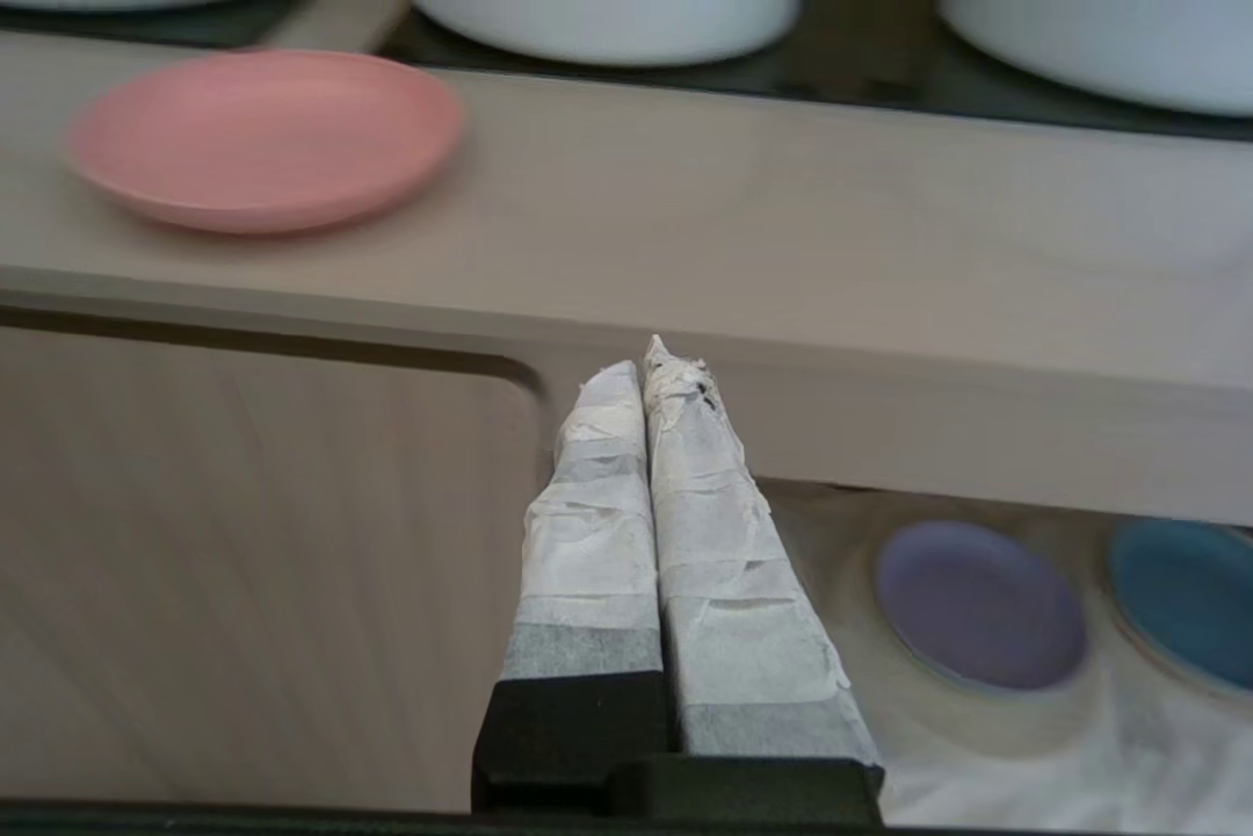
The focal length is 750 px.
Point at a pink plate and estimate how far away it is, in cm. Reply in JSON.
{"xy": [266, 135], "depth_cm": 44.2}
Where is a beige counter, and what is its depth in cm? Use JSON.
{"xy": [878, 245], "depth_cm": 39.5}
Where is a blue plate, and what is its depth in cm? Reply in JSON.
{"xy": [1217, 603], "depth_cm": 73.0}
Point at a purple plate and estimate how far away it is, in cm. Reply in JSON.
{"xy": [978, 603], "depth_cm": 72.4}
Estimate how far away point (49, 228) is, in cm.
36.4
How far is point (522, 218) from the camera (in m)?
0.39
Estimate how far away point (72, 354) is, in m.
0.37
